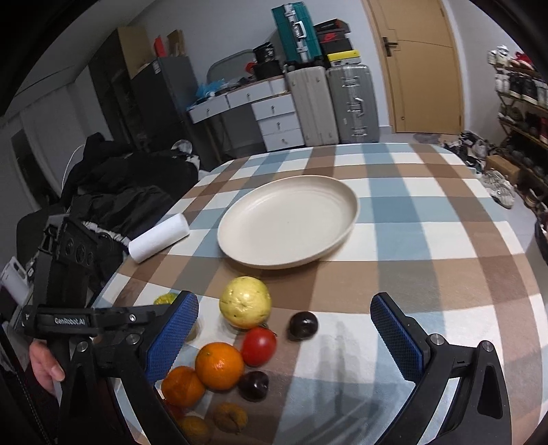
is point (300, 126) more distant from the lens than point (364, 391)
yes
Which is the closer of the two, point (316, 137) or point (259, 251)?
point (259, 251)
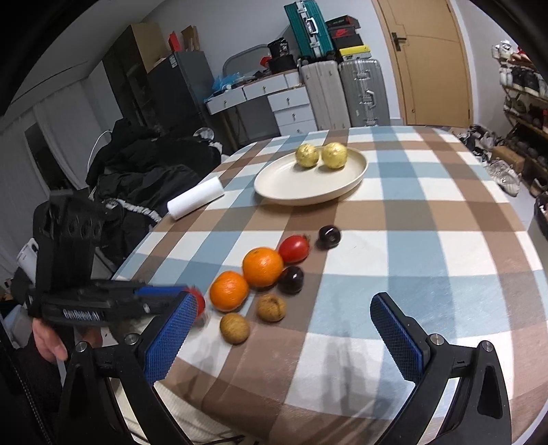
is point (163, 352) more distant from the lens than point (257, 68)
no
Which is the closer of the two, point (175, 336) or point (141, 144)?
point (175, 336)
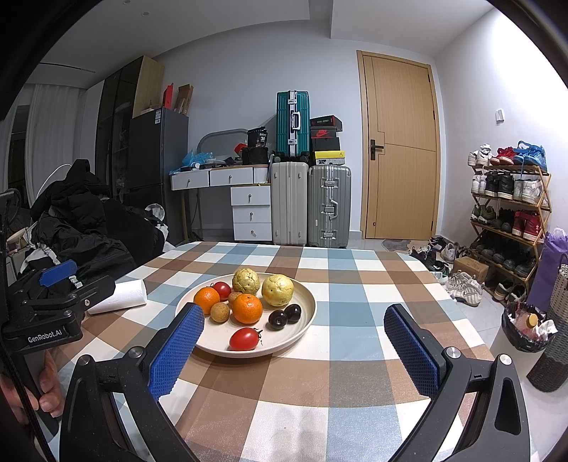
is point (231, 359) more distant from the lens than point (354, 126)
no
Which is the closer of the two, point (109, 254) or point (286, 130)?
point (109, 254)
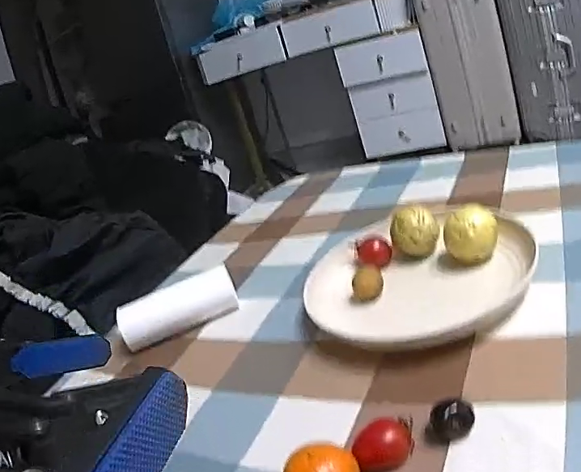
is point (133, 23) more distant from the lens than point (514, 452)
yes
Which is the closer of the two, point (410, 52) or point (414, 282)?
point (414, 282)
